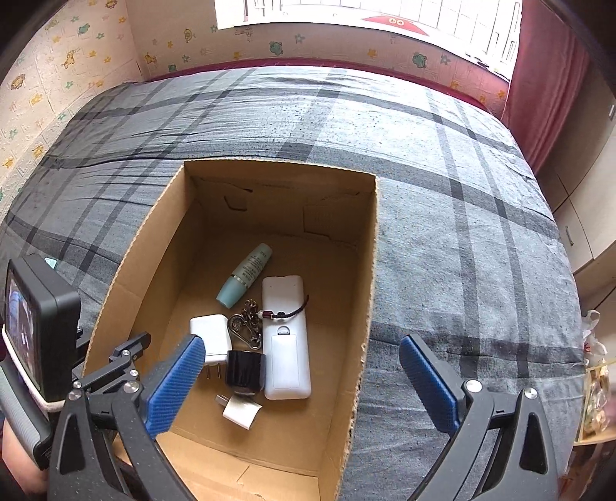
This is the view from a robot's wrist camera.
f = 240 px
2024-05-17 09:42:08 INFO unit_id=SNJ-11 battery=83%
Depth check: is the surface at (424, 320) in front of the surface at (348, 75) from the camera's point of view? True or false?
True
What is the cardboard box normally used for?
Storing or shipping things
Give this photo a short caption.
An open cardboard box holding small items sits on a bed, with gripper jaws in front.
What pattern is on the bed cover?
Dark stripes in a plaid pattern
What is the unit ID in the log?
SNJ-11
